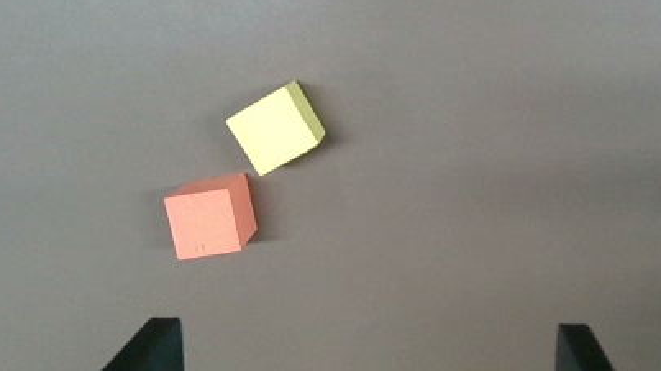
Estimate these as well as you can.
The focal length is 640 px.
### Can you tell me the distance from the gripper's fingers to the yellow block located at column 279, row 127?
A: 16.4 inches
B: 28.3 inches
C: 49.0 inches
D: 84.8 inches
A

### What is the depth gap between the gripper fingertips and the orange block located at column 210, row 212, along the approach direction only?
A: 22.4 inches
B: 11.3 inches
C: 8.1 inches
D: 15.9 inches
D

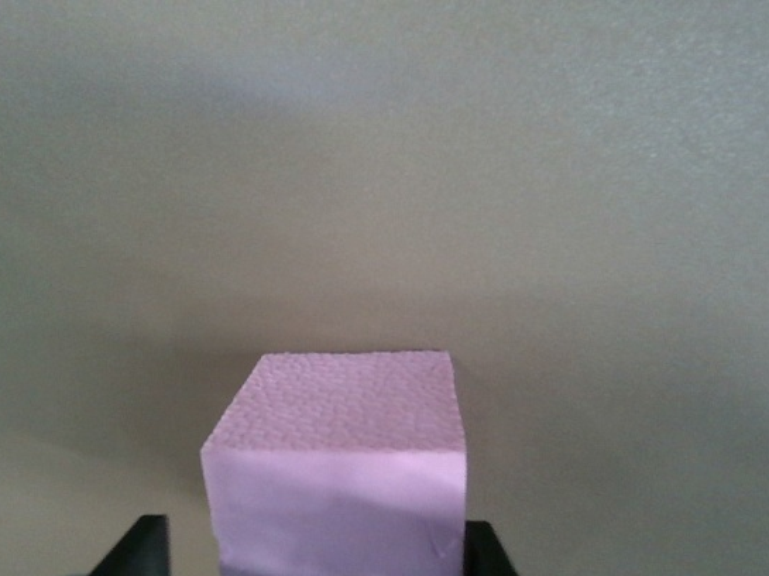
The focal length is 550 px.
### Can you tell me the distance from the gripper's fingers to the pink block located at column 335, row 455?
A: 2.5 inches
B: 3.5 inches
A

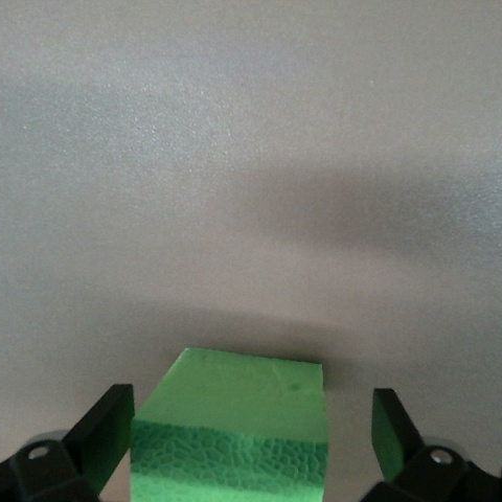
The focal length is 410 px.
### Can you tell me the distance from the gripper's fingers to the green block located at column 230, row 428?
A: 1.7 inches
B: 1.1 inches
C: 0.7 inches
A

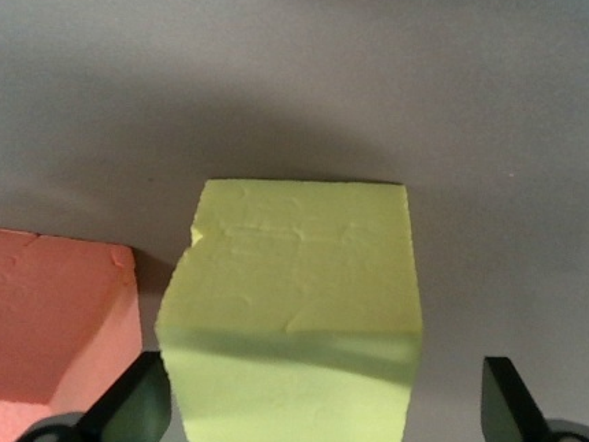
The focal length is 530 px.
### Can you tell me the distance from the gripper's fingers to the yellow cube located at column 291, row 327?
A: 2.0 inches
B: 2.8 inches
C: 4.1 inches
A

